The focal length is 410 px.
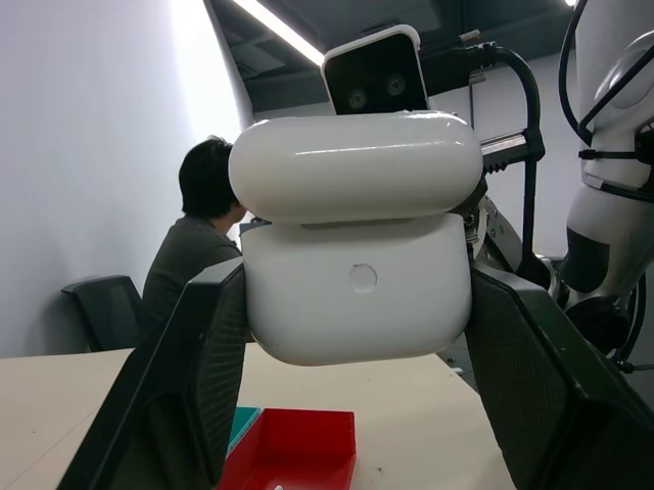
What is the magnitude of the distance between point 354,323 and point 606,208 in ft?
0.937

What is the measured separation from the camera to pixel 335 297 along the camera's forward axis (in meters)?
0.086

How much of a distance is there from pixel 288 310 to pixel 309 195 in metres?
0.026

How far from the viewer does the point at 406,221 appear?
8.8cm

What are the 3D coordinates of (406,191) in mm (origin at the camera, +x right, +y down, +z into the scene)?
(16, -11, 79)

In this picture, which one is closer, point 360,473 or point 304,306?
point 304,306

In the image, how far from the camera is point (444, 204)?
0.082 m

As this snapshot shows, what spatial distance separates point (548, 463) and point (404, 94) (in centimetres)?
15.4

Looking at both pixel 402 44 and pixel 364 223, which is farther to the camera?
pixel 402 44

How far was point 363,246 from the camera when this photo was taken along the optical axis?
0.286ft

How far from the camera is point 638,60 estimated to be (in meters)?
0.257

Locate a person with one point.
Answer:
(199, 235)

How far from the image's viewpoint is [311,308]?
8.6 cm

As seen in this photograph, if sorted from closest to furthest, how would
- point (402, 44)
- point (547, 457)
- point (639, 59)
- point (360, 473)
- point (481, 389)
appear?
point (547, 457) → point (481, 389) → point (402, 44) → point (639, 59) → point (360, 473)

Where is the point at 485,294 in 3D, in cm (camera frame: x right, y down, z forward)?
(3.5, 1.0, 8.6)

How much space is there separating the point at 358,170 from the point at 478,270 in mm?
39

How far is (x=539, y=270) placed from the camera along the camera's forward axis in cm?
28.0

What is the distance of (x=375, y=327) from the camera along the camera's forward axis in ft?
0.281

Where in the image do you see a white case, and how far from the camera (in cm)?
(357, 296), 8.6 cm
